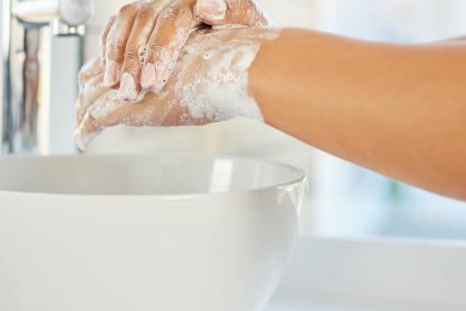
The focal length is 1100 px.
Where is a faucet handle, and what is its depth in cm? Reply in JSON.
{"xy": [56, 11], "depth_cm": 88.6}
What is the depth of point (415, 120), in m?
0.58
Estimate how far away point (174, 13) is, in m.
0.73
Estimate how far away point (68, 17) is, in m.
0.89
